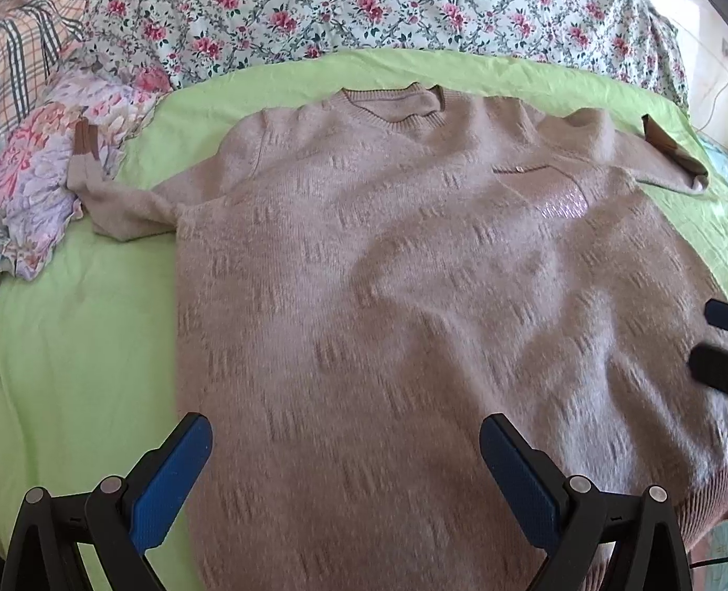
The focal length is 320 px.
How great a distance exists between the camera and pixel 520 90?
47.6cm

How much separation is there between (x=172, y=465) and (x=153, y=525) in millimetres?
20

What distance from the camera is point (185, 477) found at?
2.97 inches

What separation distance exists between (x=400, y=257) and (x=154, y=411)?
0.207m

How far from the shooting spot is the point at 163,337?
23.3 centimetres

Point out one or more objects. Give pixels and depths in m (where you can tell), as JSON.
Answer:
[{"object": "beige sweater", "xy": [404, 305]}, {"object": "green sheet", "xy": [74, 347], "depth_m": 0.234}]

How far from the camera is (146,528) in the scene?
0.050 meters

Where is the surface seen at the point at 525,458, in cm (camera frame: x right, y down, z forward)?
(4.7, 4.5, 7.7)

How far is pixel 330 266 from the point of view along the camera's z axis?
220 mm

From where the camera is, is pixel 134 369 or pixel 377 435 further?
pixel 134 369

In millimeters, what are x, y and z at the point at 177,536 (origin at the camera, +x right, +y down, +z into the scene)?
(-109, 140, 127)

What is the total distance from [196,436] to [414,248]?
0.177 meters

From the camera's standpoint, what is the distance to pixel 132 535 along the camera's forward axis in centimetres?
4.4

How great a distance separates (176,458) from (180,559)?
0.405ft

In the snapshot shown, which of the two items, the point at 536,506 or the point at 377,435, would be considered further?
the point at 377,435

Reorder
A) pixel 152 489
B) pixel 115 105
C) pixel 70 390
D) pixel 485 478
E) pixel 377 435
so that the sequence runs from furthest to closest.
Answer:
pixel 115 105 → pixel 70 390 → pixel 377 435 → pixel 485 478 → pixel 152 489

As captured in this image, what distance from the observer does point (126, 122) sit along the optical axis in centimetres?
43.8

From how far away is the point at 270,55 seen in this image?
437 millimetres
